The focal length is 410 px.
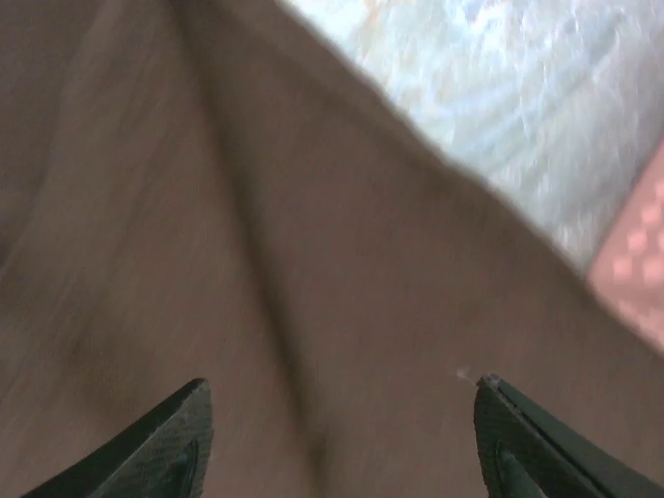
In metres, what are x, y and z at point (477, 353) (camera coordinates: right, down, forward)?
(0.071, 0.051, 0.203)

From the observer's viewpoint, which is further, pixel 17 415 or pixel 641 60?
pixel 641 60

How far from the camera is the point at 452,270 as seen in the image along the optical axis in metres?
0.20

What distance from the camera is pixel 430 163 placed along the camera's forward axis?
19.2 cm

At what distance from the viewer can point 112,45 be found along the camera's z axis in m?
0.16

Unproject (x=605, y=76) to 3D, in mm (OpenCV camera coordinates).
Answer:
(140, -91, 210)

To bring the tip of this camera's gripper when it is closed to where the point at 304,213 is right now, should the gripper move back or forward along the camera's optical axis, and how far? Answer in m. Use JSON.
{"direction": "forward", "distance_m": 0.085}

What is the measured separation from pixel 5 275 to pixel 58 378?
0.04 m

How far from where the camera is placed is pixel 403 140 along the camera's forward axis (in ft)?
0.62

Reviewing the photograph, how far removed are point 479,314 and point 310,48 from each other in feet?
0.48

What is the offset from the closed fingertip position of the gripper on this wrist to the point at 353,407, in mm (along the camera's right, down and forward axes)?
(6, 39, 95)

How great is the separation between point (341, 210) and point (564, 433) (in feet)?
0.43

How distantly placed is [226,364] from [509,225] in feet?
0.49

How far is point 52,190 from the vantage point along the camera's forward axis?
0.517 feet

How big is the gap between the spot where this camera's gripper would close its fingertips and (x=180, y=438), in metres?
0.04

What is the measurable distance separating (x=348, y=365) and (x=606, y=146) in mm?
176

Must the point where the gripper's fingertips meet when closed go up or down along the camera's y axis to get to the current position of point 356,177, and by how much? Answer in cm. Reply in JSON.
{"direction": "up", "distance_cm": 6.7}

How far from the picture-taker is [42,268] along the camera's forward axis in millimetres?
158

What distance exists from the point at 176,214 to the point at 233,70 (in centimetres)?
6.5

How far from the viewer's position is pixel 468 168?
0.20 m

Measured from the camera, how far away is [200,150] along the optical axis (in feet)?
0.55

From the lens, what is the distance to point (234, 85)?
0.559ft

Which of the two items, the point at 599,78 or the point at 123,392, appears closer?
the point at 123,392

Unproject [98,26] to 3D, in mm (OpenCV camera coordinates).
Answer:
(-93, -88, 158)

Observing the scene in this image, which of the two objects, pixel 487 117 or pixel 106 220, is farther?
pixel 487 117
